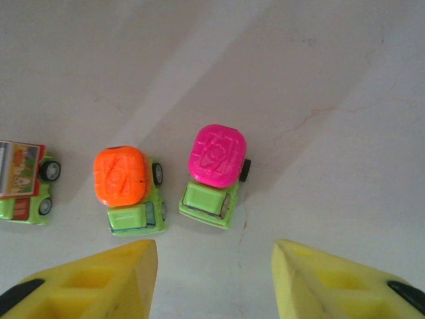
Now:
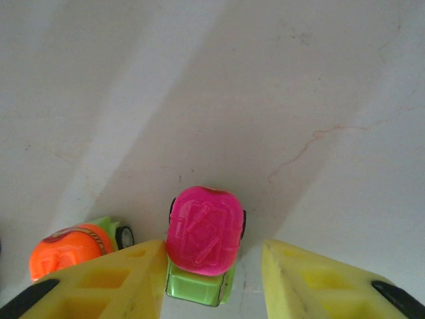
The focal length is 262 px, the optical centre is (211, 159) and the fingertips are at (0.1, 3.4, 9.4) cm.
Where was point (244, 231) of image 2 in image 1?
[248, 174]
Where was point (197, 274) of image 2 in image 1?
[207, 185]
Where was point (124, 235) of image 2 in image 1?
[157, 170]
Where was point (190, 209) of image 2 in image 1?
[208, 136]
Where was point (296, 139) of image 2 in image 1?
[298, 114]
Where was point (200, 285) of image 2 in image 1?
[209, 194]
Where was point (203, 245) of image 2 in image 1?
[214, 161]
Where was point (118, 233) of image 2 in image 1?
[153, 167]
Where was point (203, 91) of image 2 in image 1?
[232, 72]
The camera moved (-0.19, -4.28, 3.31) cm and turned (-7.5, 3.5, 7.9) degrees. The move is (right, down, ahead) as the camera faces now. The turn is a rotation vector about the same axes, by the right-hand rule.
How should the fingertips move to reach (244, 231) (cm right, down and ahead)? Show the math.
Match in image 1: (248, 174)
Lens distortion: small
Corrected for the turn = (248, 174) rotated by (7.5, -3.5, -7.9) degrees = (231, 136)
Disparity in y = 136 - 231 = -95 px
Pixels from centre = 136 - 159 = -23 px
Depth = (focal length · move down - pixels from centre · move ahead) / disparity = (262 · (-4.28) - (-23) · 3.31) / (-95) = (-1121.36 - (-76.13)) / (-95) = -1045.23 / (-95) = 11.0 cm
Right of the camera = (x - centre x) · depth / focal length = (244 - 211) · 11.0 / 262 = 1.4 cm
Down from the camera = (y - centre y) · depth / focal length = (231 - 159) · 11.0 / 262 = 3.0 cm
From the fingertips = (right, down, depth) - fingertips = (1.4, 3.0, 11.0) - (0.1, 3.4, 9.4) = (1.3, -0.4, 1.6) cm
Is that point where the fingertips would close? no
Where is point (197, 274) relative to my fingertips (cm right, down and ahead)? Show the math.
Match in image 1: (207, 185)
Lens distortion: small
Corrected for the turn = (207, 185) rotated by (7.5, -3.5, -7.9) degrees = (192, 152)
Disparity in y = 152 - 274 = -122 px
Pixels from centre = 152 - 159 = -7 px
Depth = (focal length · move down - pixels from centre · move ahead) / disparity = (262 · (-4.28) - (-7) · 3.31) / (-122) = (-1121.36 - (-23.17)) / (-122) = -1098.19 / (-122) = 9.0 cm
Right of the camera = (x - centre x) · depth / focal length = (197 - 211) · 9.0 / 262 = -0.5 cm
Down from the camera = (y - centre y) · depth / focal length = (274 - 159) · 9.0 / 262 = 4.0 cm
From the fingertips = (right, down, depth) - fingertips = (-0.5, 4.0, 9.0) - (0.1, 3.4, 9.4) = (-0.6, 0.6, -0.4) cm
Is that point where the fingertips would close? yes
